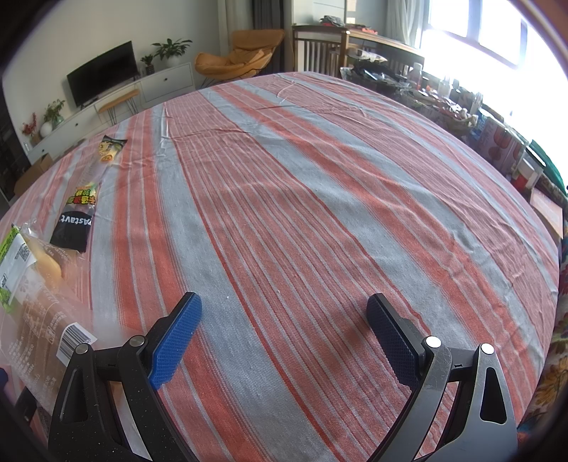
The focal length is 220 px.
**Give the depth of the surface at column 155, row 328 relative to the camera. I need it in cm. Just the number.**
7.4

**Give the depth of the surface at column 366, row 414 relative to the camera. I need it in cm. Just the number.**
7.7

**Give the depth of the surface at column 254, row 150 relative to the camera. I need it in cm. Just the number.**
21.2

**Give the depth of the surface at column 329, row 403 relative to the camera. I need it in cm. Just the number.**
8.3

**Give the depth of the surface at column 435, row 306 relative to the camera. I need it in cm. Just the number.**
11.0

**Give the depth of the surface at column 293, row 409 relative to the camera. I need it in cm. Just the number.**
8.2

